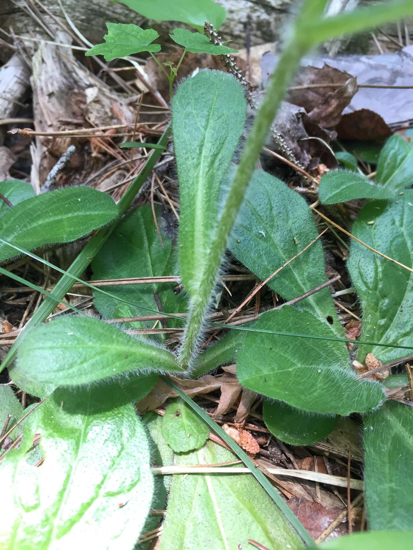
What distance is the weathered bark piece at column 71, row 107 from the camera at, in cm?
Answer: ~21.1 cm
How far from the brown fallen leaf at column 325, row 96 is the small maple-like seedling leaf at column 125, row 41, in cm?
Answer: ~8.8 cm
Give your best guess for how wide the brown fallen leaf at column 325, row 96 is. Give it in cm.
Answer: ~2.6 cm
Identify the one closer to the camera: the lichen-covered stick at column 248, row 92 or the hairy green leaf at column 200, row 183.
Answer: The hairy green leaf
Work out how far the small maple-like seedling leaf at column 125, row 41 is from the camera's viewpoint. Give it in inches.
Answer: ~6.4 in
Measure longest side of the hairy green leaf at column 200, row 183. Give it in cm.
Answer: ~8.6 cm
